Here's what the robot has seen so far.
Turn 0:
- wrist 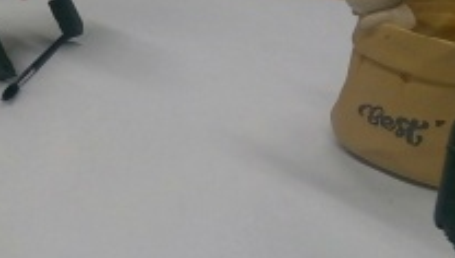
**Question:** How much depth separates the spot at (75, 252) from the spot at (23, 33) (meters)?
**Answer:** 0.245 m.

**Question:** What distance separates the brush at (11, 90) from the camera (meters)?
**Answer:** 0.335 m.

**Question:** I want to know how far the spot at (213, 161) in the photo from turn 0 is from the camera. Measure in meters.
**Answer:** 0.269 m.

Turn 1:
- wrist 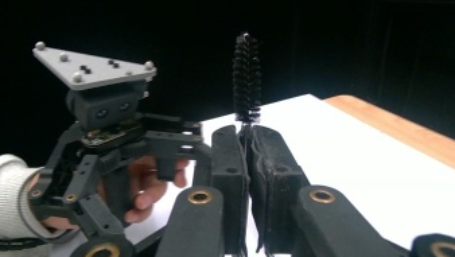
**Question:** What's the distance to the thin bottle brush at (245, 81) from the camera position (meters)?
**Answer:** 0.114 m.

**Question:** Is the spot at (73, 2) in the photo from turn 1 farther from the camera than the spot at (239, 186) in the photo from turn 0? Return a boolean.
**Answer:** True

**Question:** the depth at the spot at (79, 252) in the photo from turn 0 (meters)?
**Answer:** 0.211 m.

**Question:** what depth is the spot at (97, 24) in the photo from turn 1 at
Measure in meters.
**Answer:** 0.931 m.

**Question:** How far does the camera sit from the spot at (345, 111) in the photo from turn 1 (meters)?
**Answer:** 0.601 m.

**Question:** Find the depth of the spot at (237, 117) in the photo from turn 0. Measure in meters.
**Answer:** 0.308 m.

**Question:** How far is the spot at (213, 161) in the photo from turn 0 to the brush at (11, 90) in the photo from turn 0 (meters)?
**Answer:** 0.172 m.

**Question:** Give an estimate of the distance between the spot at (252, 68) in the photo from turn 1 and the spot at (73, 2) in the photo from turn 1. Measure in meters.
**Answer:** 0.968 m.

